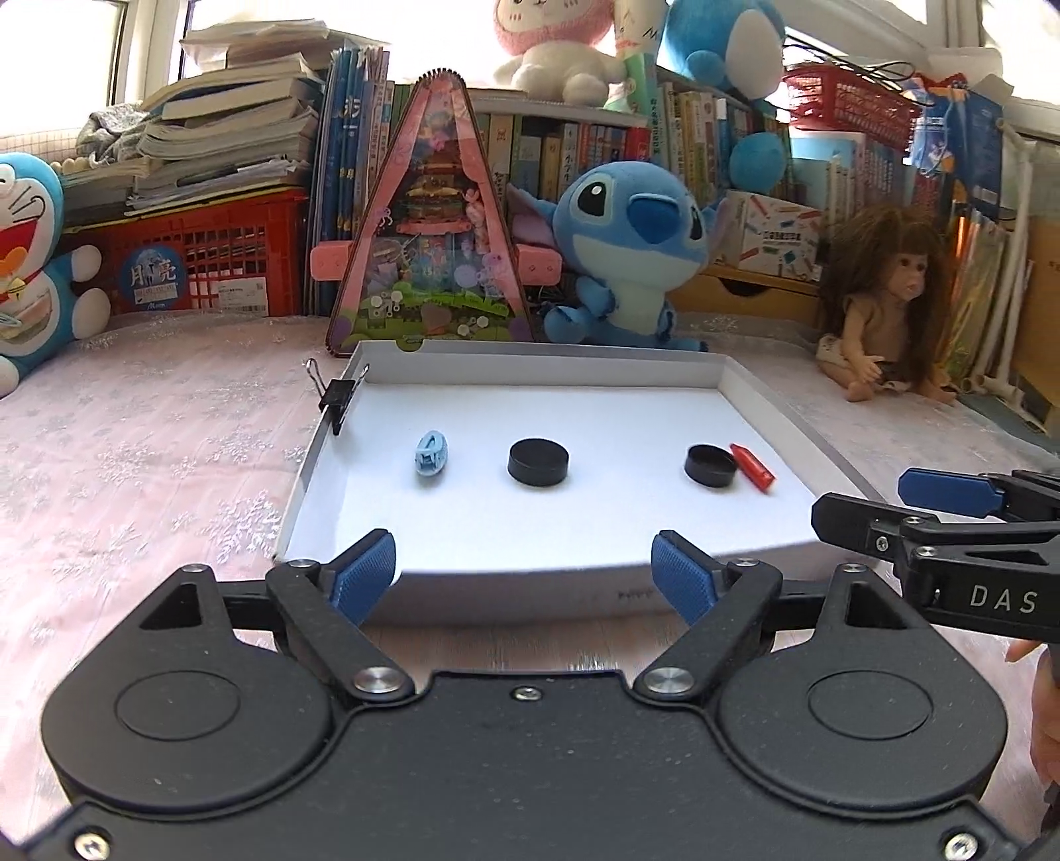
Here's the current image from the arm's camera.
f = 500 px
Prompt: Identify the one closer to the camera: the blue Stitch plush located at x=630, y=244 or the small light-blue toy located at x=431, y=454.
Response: the small light-blue toy

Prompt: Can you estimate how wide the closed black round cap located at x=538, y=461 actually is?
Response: 0.033 meters

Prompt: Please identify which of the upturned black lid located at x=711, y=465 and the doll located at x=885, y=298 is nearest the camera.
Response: the upturned black lid

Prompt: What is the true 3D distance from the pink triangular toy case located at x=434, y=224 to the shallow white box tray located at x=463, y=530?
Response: 0.272 meters

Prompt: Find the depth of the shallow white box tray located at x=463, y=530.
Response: 0.232 meters

